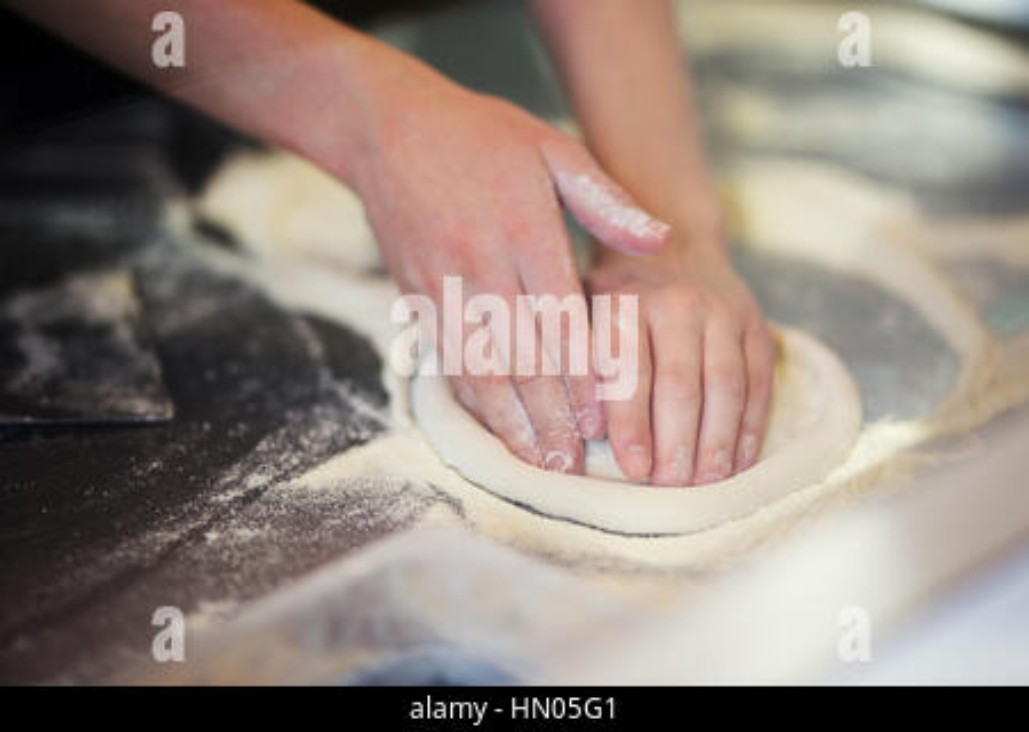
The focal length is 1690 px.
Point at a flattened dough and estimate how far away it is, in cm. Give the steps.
Position in the image: (643, 506)
Edge pixels: (456, 470), (858, 428)
Size in pixels = √((858 − 456)² + (470 − 428)²) = 404 px
Real size ≈ 18.0 cm
Distance = focal length × real size / size in pixels = 1690 × 18.0 / 404 = 75.3 cm
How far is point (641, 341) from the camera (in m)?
0.76
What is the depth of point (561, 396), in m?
0.75
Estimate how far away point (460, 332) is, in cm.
76.8
